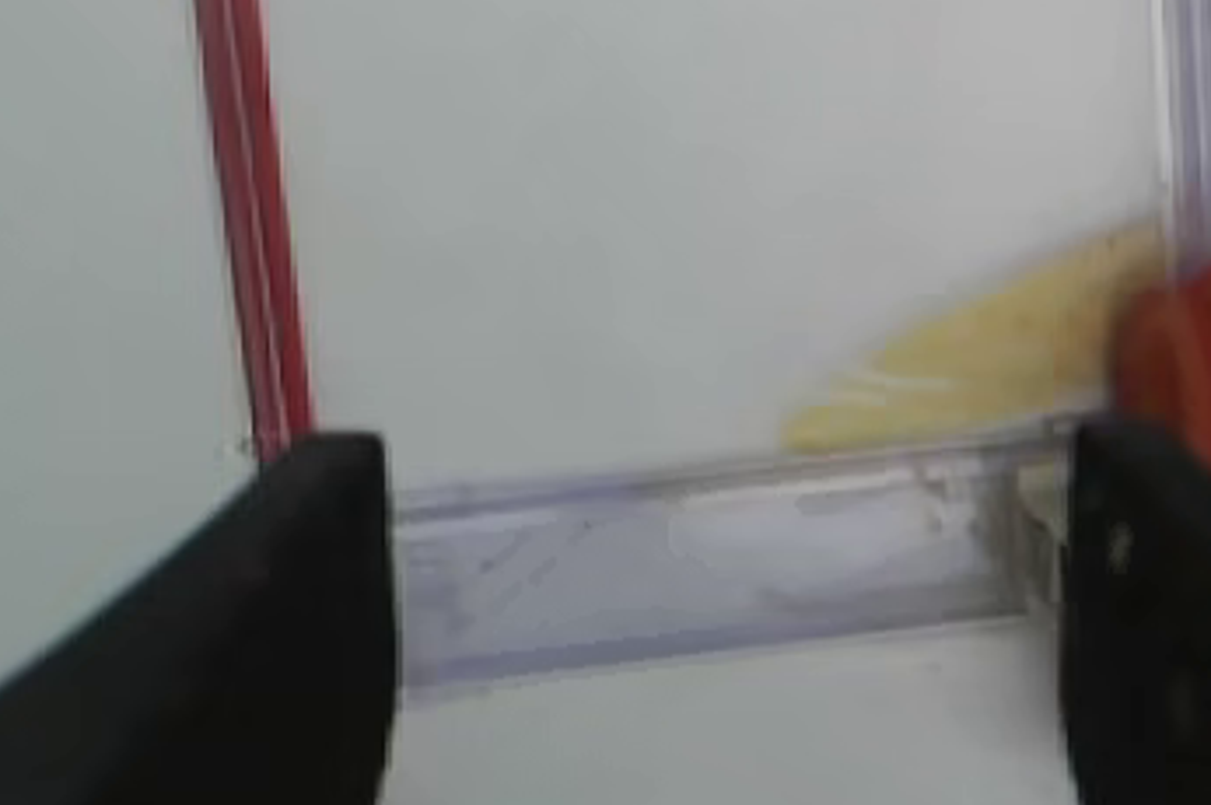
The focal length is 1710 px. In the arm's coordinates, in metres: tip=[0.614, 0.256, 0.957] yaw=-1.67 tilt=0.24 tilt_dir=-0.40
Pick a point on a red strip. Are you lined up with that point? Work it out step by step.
Red strip: pixel (239, 64)
Going straight down, the gripper lands at: (644, 167)
Offset right in the picture ~ -0.068 m
Offset up in the picture ~ 0.018 m
Picture right, in the arm's axes = (cos(yaw), sin(yaw)) = (cos(-1.67), sin(-1.67)) = (-0.099, -0.995)
Picture up, in the arm's axes = (-sin(yaw), cos(yaw)) = (0.995, -0.099)
Move = offset right * picture right + offset up * picture up = -0.068 * (-0.099, -0.995) + 0.018 * (0.995, -0.099) = (0.025, 0.066) m
New position = tip + move = (0.614, 0.256) + (0.025, 0.066) = (0.639, 0.322) m
Distance to move = sqrt(0.025**2 + 0.066**2) = 0.071 m
Lined up (within 0.02 m)? 0.071 >= 0.02, so no
